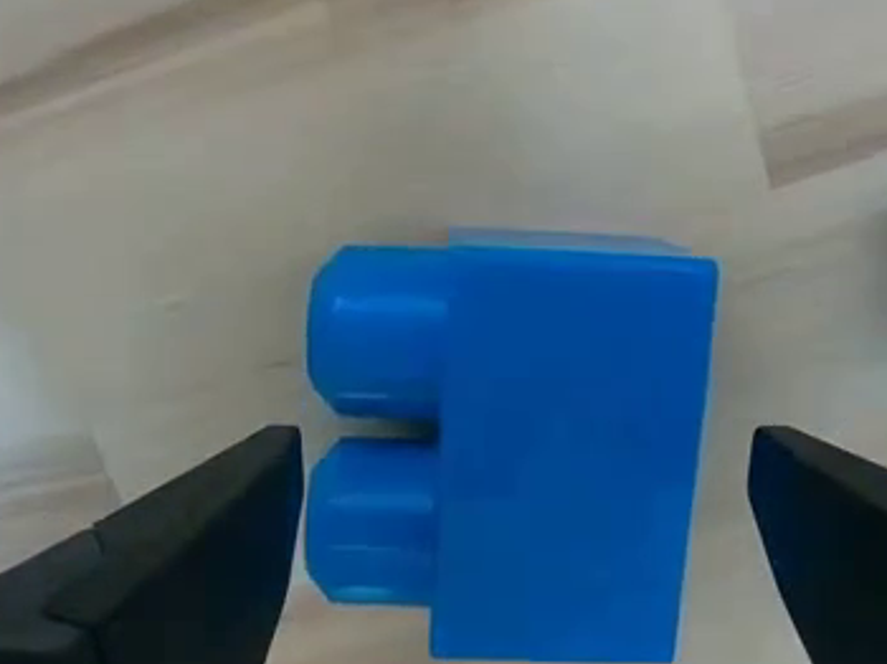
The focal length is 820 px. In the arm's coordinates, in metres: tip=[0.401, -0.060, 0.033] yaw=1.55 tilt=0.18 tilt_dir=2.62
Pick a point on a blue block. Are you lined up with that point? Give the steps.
Blue block: pixel (574, 447)
Where the gripper would land: (521, 436)
Error right in the image ≈ 0.007 m
Error up in the image ≈ -0.002 m
Image right, in the arm's axes = (cos(yaw), sin(yaw)) = (cos(1.55), sin(1.55)) = (0.021, 1.000)
Image up, in the arm's axes = (-sin(yaw), cos(yaw)) = (-1.000, 0.021)
Move = error right · image right + error up · image up = 0.007 · (0.021, 1.000) + (-0.002) · (-1.000, 0.021) = (0.002, 0.007) m
Target = tip + move = (0.401, -0.060) + (0.002, 0.007) = (0.403, -0.053) m
Distance to move = √(0.002² + 0.007²) = 0.007 m
Lined up (within 0.02 m)? 0.007 < 0.02, so yes
